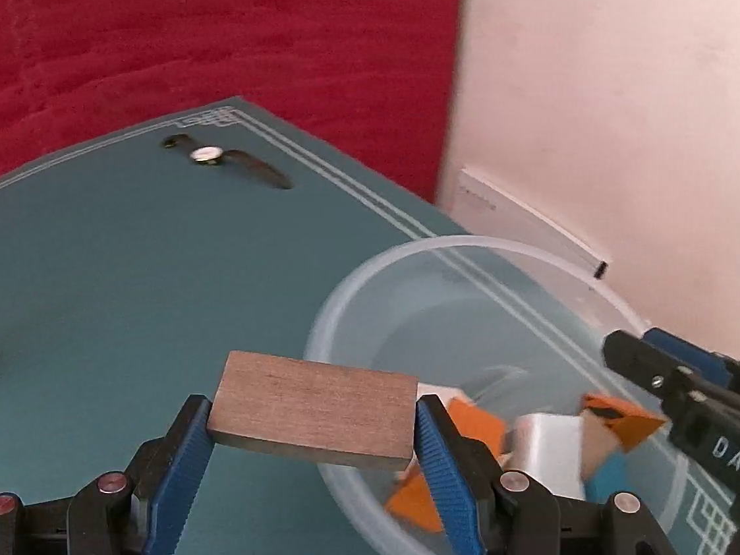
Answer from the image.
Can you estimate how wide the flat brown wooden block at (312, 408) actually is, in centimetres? about 2.9 cm
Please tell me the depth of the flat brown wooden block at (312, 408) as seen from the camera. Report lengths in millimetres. about 114 mm
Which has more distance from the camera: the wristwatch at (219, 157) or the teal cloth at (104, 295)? the wristwatch
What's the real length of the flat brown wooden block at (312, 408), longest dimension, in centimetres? about 5.9 cm
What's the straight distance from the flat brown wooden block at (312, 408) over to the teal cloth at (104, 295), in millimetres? about 205 mm
